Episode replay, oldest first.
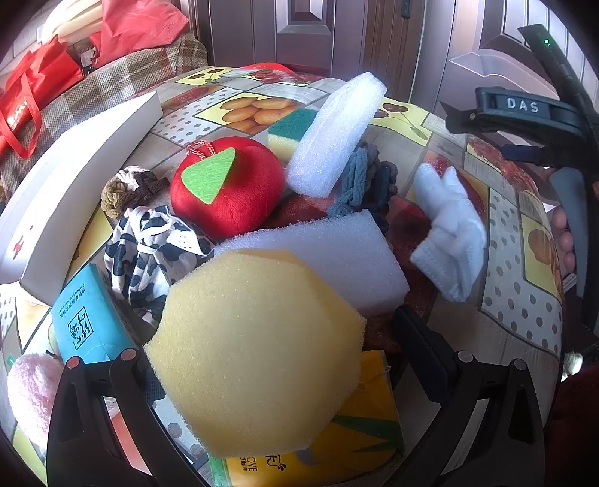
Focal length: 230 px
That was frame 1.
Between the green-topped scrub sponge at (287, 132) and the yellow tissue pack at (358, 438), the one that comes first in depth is the yellow tissue pack.
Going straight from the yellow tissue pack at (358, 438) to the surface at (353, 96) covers 6.5 inches.
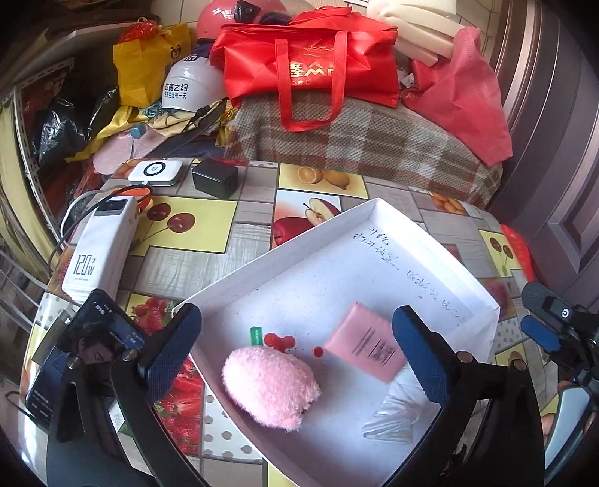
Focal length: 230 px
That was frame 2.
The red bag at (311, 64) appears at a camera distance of 13.2 inches.
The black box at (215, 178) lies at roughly 11.8 inches from the camera.
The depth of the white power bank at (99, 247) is 7.4 inches.
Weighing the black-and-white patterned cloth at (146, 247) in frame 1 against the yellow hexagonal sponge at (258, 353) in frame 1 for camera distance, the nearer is the yellow hexagonal sponge.
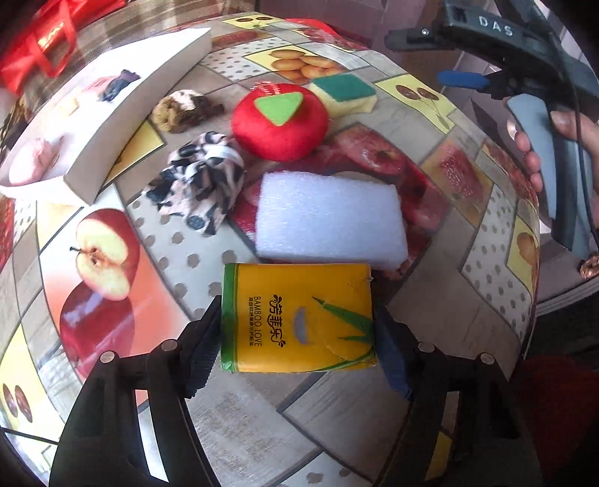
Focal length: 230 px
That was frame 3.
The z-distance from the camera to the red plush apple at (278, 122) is 4.1 inches.
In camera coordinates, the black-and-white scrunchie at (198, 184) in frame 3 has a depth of 4.1 inches.
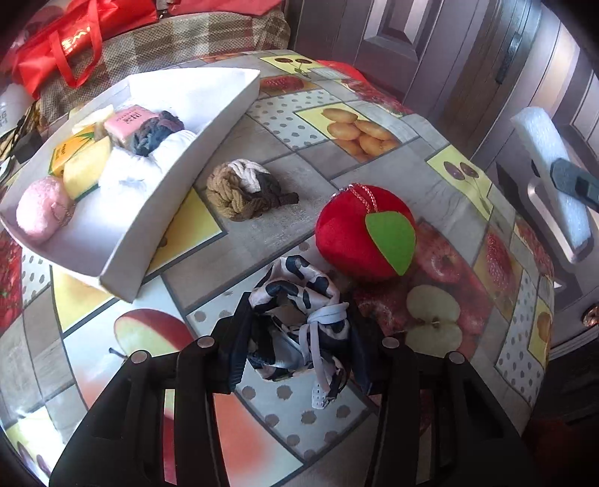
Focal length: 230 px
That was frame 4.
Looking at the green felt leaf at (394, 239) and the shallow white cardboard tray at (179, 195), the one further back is the shallow white cardboard tray.
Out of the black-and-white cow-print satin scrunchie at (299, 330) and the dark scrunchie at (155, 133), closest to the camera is the black-and-white cow-print satin scrunchie.
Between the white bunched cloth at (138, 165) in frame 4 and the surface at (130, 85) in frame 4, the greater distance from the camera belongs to the surface at (130, 85) in frame 4.
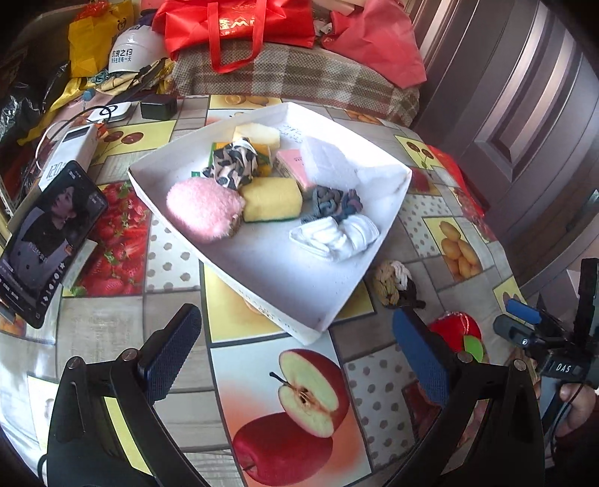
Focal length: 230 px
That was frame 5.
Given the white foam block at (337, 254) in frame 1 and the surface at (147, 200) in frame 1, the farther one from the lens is the surface at (147, 200) in frame 1.
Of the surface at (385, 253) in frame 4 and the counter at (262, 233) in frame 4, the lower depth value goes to the surface at (385, 253) in frame 4.
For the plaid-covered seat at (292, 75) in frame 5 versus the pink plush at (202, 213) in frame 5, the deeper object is the plaid-covered seat.
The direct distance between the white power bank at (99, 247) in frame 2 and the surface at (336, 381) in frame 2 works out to 11.2 inches.
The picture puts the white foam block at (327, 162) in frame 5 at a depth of 9.3 inches.
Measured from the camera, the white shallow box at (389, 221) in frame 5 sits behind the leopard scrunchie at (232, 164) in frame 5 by 1.6 inches.
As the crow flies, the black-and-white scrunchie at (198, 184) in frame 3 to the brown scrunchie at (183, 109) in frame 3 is 4.6 inches.
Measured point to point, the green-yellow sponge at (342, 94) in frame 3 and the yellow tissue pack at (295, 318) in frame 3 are 7.5 inches apart.
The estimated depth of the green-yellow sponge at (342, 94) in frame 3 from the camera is 6.9 inches.
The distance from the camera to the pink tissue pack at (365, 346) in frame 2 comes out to 6.7 inches.
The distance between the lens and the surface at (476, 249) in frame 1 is 3.7 inches.
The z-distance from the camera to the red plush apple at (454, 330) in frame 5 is 6.8 inches.
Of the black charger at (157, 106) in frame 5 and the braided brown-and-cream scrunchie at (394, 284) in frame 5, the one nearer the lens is the braided brown-and-cream scrunchie.
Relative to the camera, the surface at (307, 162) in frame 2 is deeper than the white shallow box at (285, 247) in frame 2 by 11.4 inches.
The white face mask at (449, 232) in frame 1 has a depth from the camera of 4.1 inches.
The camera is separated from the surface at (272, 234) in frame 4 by 6.4 inches.
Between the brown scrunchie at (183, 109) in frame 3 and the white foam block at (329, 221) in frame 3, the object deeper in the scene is the brown scrunchie.
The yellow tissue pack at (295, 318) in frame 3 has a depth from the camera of 3.8 inches.
